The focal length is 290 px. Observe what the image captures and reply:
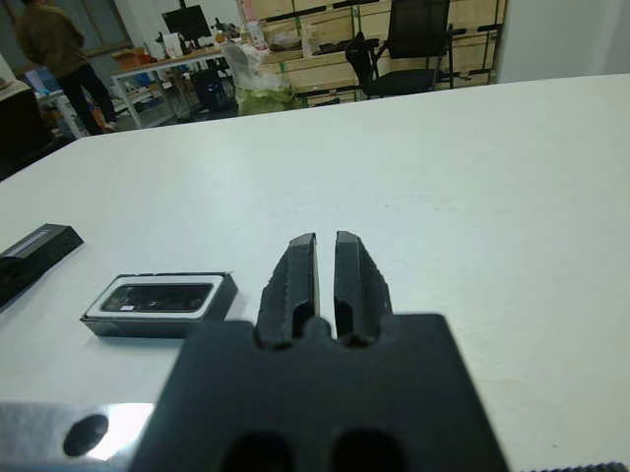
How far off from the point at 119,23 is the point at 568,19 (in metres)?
5.542

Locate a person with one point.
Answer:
[48,48]

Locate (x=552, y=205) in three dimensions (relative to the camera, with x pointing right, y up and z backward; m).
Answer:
(0.205, 0.043, -0.262)

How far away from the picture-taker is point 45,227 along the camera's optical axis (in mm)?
342

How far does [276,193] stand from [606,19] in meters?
2.835

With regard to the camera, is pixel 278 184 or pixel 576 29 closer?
pixel 278 184

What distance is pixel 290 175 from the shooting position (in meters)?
0.396

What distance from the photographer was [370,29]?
7.468 feet

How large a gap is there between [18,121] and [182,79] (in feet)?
8.274

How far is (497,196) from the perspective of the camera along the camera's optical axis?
11.23 inches

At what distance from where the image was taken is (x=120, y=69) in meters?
3.360

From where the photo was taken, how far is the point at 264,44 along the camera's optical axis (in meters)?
2.666

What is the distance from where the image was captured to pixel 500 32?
208.8 cm

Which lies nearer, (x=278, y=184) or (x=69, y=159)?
(x=278, y=184)

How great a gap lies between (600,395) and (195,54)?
3828 mm

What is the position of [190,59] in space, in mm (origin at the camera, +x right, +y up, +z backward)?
(-1332, 1906, -2862)

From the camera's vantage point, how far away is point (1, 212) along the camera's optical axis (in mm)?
475

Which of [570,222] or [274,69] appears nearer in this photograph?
[570,222]
